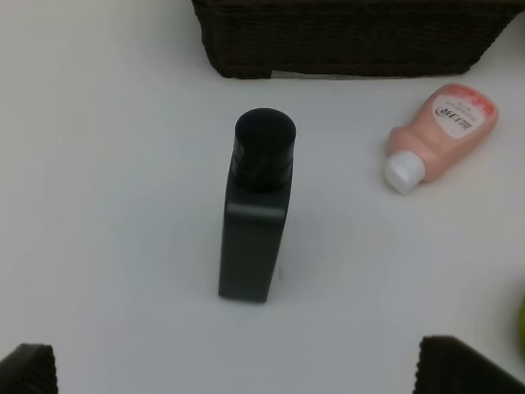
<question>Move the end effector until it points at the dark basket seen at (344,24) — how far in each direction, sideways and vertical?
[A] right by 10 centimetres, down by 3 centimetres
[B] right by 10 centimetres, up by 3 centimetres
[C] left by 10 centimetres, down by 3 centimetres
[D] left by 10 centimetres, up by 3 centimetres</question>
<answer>B</answer>
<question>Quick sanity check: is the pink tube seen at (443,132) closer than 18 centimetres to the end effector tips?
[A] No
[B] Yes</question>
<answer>A</answer>
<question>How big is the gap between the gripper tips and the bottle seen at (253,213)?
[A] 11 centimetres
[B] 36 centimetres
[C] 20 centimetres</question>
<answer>C</answer>
